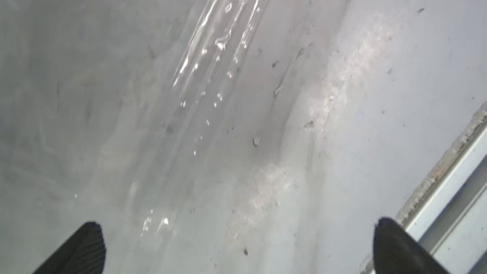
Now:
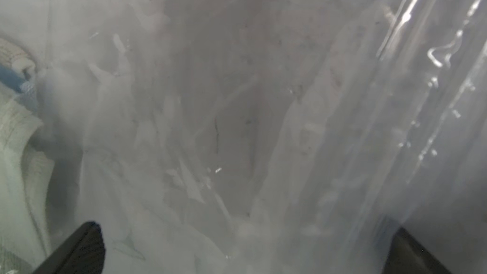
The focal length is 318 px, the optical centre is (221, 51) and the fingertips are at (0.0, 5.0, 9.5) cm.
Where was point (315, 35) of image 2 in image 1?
[146, 26]
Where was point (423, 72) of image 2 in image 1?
[213, 52]
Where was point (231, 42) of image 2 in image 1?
[81, 30]
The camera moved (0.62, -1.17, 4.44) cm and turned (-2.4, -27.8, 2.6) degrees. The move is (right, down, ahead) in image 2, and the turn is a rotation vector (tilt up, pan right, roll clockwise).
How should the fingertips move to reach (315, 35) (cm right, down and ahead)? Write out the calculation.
Same point in image 1: (146, 26)
Lens distortion: small, but non-square pixels can throw off triangulation
Depth by eye: about 9.1 cm
Right of the camera = (x - centre x) * depth / focal length = (315 - 221) * 9.1 / 318 = 2.7 cm
Down from the camera = (y - centre y) * depth / focal length = (35 - 51) * 9.1 / 318 = -0.5 cm
From the fingertips = (right, down, depth) - fingertips = (2.7, -0.5, 9.1) - (0.0, 5.0, 9.5) = (2.7, -5.5, -0.4) cm
Between the fingers? no
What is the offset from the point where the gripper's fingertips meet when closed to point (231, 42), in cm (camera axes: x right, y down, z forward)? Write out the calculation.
Same point in image 1: (81, 30)
Lens distortion: small, but non-square pixels can throw off triangulation
Depth by eye: about 10.3 cm
Right of the camera = (x - centre x) * depth / focal length = (231 - 221) * 10.3 / 318 = 0.3 cm
Down from the camera = (y - centre y) * depth / focal length = (42 - 51) * 10.3 / 318 = -0.3 cm
From the fingertips = (right, down, depth) - fingertips = (0.3, -0.3, 10.3) - (0.0, 5.0, 9.5) = (0.3, -5.3, 0.8) cm
Between the fingers? no
